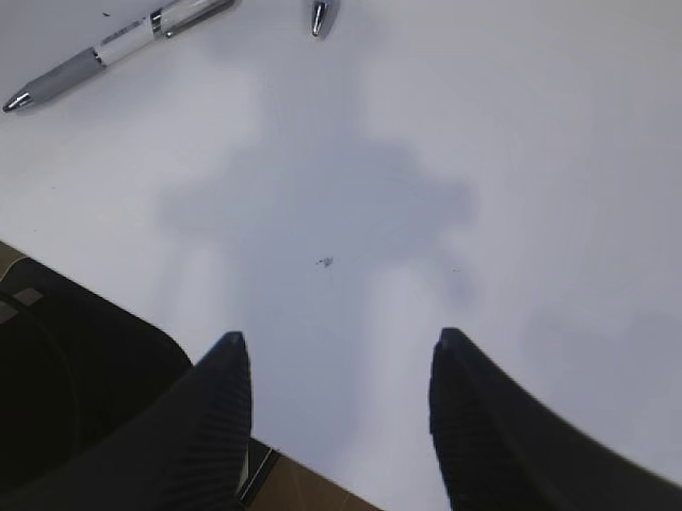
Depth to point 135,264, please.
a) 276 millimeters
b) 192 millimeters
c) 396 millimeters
a) 276 millimeters

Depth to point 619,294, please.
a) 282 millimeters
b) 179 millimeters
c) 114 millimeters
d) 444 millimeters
a) 282 millimeters

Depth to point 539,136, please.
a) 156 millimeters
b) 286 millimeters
b) 286 millimeters

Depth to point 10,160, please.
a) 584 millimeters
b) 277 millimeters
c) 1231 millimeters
b) 277 millimeters

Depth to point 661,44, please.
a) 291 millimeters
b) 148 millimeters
a) 291 millimeters

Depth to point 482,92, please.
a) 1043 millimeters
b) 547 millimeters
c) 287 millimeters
c) 287 millimeters

